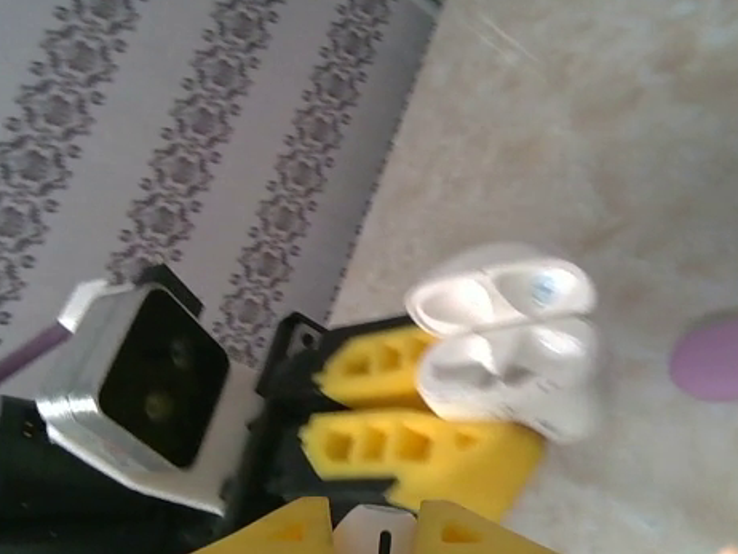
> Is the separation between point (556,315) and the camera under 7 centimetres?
nope
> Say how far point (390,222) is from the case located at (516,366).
They're about 56.3 centimetres apart.
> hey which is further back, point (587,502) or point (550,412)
Point (587,502), I'd say.
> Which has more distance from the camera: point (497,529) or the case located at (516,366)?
The case located at (516,366) is the farther one.
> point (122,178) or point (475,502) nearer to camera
The closer one is point (475,502).
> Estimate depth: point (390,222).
70.6 centimetres, roughly.
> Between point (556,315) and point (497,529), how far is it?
Best guess: 8.1 centimetres.
